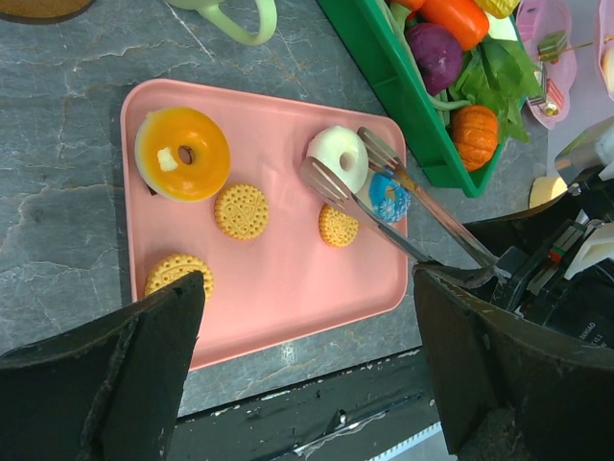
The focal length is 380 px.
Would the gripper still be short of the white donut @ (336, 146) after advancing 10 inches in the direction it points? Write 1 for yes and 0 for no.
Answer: 0
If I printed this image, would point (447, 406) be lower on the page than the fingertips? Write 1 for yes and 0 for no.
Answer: 1
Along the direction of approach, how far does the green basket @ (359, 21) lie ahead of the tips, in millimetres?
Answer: approximately 301 millimetres
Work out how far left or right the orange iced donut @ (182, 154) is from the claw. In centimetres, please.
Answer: left by 9.0 centimetres
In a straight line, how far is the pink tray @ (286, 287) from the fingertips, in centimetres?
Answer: approximately 21.2 centimetres
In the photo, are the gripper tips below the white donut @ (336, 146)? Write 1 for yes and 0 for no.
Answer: 1
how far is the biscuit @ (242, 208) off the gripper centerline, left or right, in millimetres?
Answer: left by 56 millimetres
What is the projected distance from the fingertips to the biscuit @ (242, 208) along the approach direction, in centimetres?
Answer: approximately 13.5 centimetres
